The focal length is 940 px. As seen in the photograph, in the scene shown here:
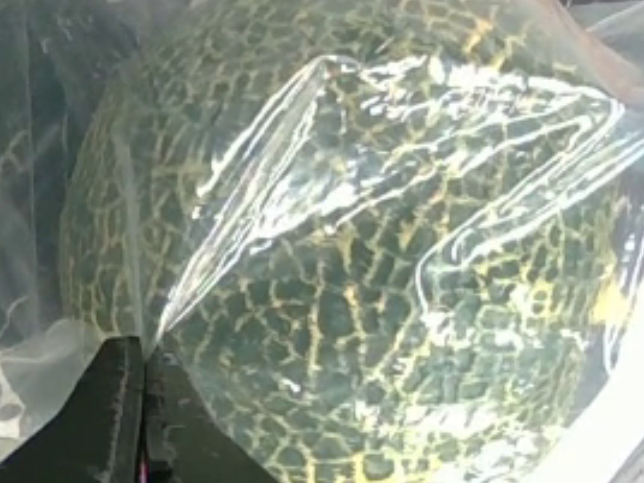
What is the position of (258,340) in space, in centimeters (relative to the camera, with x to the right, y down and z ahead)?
(-1.0, 1.5, 14.5)

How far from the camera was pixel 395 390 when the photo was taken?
5.90 inches

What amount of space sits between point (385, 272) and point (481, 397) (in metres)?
0.027

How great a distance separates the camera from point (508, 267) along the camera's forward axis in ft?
0.513

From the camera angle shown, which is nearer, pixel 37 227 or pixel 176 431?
pixel 176 431

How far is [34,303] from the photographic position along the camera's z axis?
208mm

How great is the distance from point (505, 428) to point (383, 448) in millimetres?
23

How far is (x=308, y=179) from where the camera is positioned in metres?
0.150

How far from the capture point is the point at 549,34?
177 millimetres

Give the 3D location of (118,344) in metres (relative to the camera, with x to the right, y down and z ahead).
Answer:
(-0.030, 0.015, 0.136)

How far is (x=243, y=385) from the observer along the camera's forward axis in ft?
0.473

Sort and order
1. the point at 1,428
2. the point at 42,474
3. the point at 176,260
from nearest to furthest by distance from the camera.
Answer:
the point at 42,474 → the point at 176,260 → the point at 1,428

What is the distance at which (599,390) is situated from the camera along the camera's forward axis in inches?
6.84

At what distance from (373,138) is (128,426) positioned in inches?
2.69

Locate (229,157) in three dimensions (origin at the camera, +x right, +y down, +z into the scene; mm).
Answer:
(-15, -13, 149)

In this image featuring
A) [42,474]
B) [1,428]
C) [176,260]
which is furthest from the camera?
[1,428]

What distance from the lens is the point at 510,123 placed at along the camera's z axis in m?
0.160

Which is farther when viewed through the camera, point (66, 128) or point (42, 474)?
point (66, 128)

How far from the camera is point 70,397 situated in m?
0.111

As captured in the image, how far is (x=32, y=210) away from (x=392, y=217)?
9.5cm

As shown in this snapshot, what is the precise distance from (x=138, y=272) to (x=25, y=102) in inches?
2.81

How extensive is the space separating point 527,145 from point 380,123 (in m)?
0.025

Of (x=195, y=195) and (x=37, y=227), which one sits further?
(x=37, y=227)
